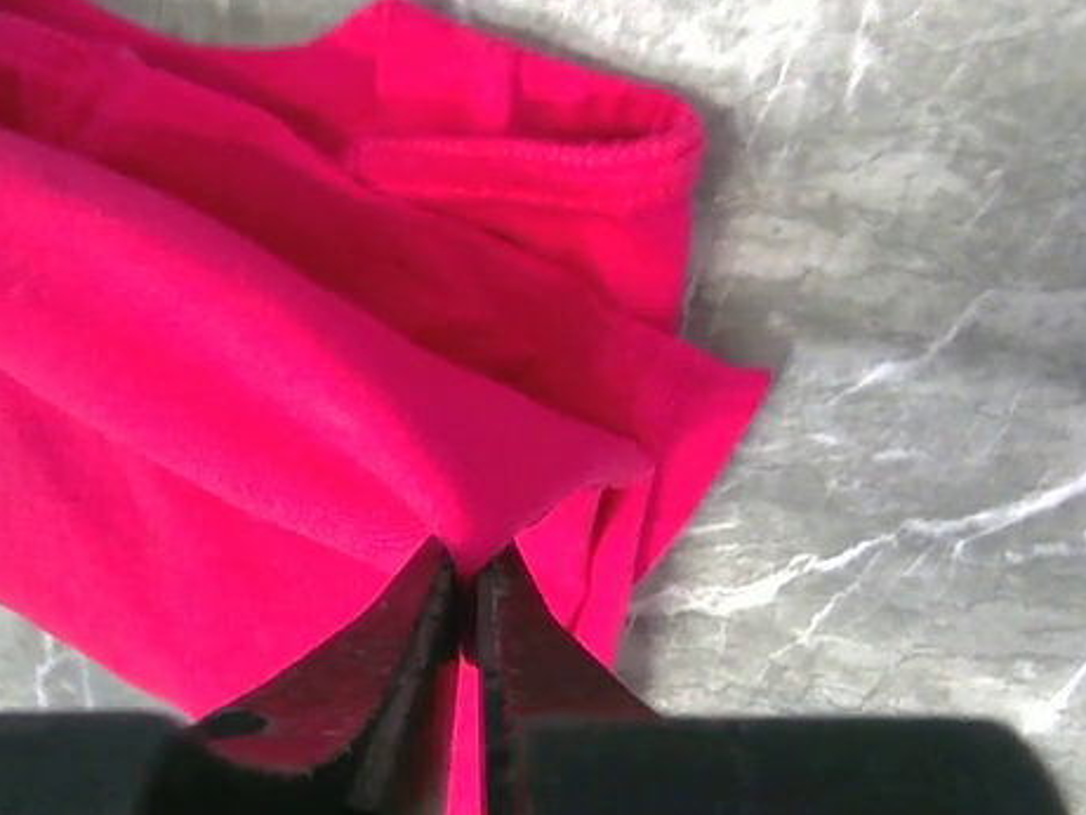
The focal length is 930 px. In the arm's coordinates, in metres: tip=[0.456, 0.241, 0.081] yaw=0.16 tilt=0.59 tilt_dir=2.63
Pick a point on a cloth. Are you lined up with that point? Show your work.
Cloth: pixel (206, 326)
Where the gripper would land: (590, 427)
Offset right in the image ~ -0.057 m
Offset up in the image ~ 0.026 m
Image right, in the arm's axes = (cos(yaw), sin(yaw)) = (cos(0.16), sin(0.16)) = (0.987, 0.159)
Image up, in the arm's axes = (-sin(yaw), cos(yaw)) = (-0.159, 0.987)
Move = offset right * image right + offset up * image up = -0.057 * (0.987, 0.159) + 0.026 * (-0.159, 0.987) = (-0.060, 0.017) m
Goal = tip + move = (0.456, 0.241) + (-0.060, 0.017) = (0.396, 0.258) m
Length of the move = sqrt((-0.060)**2 + 0.017**2) = 0.062 m
Lined up (within 0.02 m)? 0.062 >= 0.02, so no
